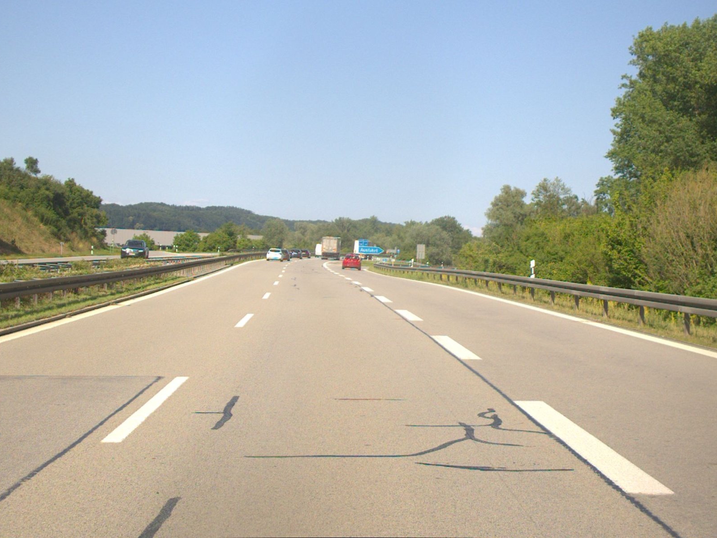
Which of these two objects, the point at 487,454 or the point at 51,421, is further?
the point at 51,421

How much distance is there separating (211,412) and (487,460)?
150 inches

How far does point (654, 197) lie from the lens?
2958 inches

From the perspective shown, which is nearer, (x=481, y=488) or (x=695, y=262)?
(x=481, y=488)

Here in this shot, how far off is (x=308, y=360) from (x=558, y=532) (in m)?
12.8

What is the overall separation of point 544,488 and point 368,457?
180 cm

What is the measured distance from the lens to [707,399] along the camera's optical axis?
16101mm

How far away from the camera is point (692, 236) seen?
66.3m

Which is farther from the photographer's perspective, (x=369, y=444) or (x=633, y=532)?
(x=369, y=444)

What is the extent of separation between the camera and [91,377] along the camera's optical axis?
708 inches

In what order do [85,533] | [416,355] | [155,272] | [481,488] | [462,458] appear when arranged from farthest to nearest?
[155,272] → [416,355] → [462,458] → [481,488] → [85,533]

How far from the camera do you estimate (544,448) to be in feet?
39.2

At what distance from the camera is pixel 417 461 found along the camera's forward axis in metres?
11.2

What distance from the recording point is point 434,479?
33.8ft

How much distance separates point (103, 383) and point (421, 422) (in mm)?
4845

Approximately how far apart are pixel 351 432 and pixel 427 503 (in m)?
3.58

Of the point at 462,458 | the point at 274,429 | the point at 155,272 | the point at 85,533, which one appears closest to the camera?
the point at 85,533

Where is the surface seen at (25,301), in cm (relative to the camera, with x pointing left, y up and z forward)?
(700, -69, 3225)

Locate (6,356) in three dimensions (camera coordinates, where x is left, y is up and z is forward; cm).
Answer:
(486, -120, 2120)

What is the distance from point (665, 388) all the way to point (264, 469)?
7.92m

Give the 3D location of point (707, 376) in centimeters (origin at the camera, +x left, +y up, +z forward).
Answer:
(-434, -133, 1914)

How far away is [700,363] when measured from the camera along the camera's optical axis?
2110cm

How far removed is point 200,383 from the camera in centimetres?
1746
